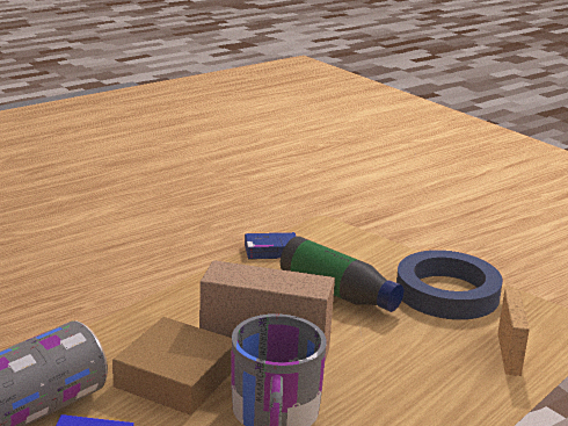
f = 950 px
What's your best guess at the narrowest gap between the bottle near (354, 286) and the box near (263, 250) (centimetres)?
2.1
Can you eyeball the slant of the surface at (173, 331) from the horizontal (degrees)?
0
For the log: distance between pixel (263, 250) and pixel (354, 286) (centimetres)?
14.5
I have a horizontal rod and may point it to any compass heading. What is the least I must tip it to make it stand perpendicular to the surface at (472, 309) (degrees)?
0
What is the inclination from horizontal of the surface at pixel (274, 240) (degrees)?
1
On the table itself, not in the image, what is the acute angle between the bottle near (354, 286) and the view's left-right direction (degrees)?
39
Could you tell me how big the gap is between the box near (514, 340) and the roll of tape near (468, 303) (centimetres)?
3.2
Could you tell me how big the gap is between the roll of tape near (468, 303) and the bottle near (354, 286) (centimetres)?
1.5
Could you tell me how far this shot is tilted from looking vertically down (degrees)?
65
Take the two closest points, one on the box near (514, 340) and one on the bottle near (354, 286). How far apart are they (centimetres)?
9.8
